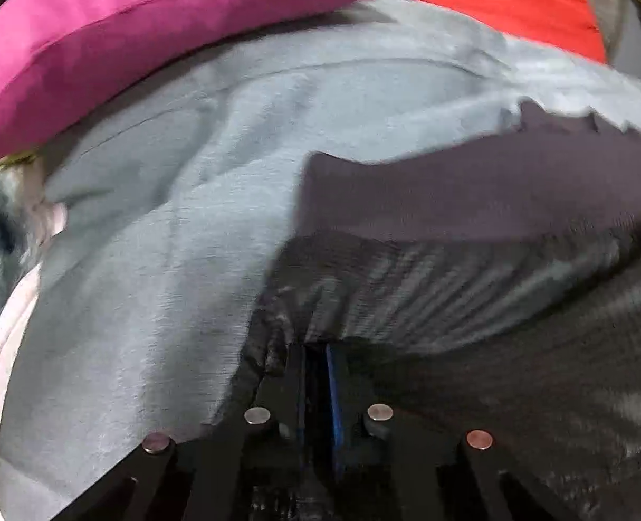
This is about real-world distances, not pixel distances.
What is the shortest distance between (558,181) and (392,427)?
17.1cm

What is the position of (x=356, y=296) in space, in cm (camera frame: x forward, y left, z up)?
(13.9, -1.6, -1.6)

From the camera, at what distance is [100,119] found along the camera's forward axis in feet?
0.75

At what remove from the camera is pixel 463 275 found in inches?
5.47

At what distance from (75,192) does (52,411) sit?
213mm

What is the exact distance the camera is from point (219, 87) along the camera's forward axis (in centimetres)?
23.1

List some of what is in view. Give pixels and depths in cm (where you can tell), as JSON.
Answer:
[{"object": "pale grey blanket", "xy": [182, 233], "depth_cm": 19.2}, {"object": "magenta pillow", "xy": [108, 43], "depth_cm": 14.8}, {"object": "flat matte charcoal band", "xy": [494, 191]}]

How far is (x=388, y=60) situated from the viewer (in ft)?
0.76

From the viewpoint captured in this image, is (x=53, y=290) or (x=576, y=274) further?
(x=53, y=290)

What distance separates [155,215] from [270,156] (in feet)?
0.31

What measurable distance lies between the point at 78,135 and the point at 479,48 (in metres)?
0.43

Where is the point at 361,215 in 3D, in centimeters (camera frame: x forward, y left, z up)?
(16.2, -2.1, 2.3)

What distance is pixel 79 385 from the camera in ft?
0.48

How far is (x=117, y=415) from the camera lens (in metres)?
0.13

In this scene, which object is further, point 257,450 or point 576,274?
point 576,274

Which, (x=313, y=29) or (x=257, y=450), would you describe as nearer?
(x=257, y=450)

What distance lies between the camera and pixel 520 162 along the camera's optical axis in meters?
0.16

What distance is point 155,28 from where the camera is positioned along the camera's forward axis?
0.16 m
